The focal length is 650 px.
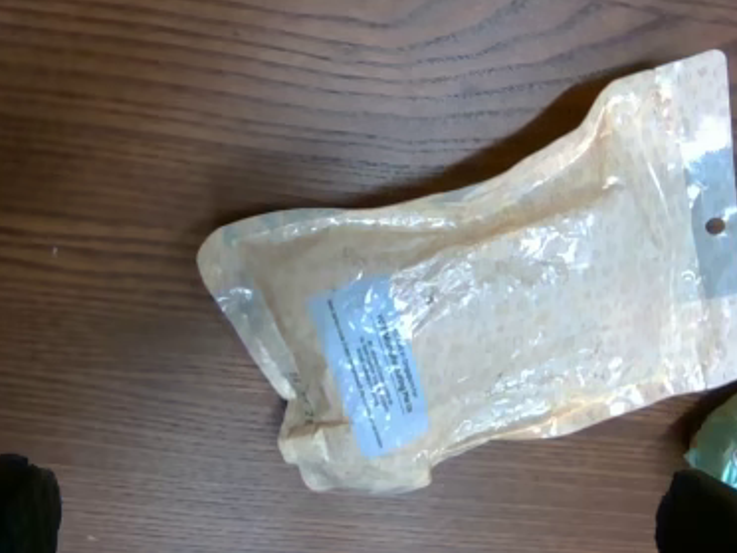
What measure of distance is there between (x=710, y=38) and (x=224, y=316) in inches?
9.86

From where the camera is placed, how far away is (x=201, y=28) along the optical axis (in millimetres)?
256

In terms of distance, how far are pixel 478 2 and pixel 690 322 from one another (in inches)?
6.85

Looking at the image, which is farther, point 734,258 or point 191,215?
point 734,258

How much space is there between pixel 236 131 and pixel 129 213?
0.187 ft

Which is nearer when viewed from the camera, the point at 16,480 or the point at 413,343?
the point at 16,480

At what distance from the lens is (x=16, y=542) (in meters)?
0.09

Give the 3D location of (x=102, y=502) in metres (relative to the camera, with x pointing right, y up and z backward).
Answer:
(-0.126, -0.107, -0.301)

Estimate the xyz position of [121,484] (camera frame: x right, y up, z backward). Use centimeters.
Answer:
(-11.6, -9.8, -30.0)

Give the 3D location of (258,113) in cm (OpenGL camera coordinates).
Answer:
(-4.6, 6.8, -26.7)

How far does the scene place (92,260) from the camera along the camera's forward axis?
0.27 m

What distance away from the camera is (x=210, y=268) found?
0.821 ft

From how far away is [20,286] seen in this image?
270 mm

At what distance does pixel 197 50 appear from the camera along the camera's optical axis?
258 millimetres

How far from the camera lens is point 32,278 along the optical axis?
0.887 ft

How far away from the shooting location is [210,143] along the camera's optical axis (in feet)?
0.88

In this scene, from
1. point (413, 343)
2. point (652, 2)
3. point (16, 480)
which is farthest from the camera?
point (652, 2)

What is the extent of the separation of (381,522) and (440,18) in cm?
23.9

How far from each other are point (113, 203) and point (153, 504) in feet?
0.47

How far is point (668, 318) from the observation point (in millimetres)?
297

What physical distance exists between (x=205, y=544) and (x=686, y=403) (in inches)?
9.94

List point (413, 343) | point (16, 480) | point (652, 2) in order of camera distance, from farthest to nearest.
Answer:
point (652, 2)
point (413, 343)
point (16, 480)
